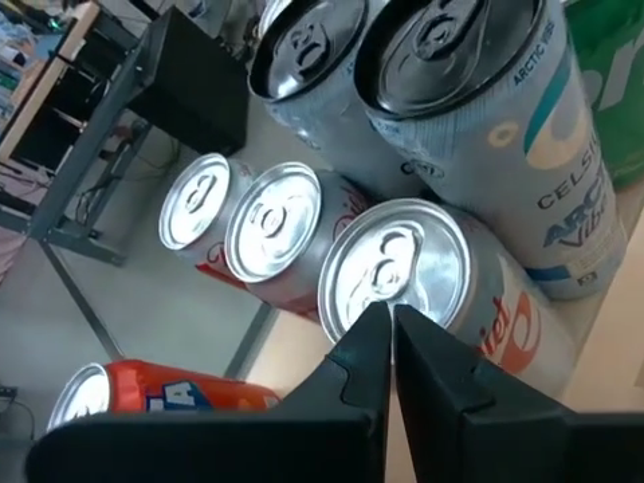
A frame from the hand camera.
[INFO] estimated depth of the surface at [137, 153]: 292 cm
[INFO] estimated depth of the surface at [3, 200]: 254 cm
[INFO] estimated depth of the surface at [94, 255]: 269 cm
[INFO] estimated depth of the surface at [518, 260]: 16 cm
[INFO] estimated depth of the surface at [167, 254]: 246 cm
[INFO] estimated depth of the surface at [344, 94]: 14 cm
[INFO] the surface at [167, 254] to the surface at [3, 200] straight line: 98 cm
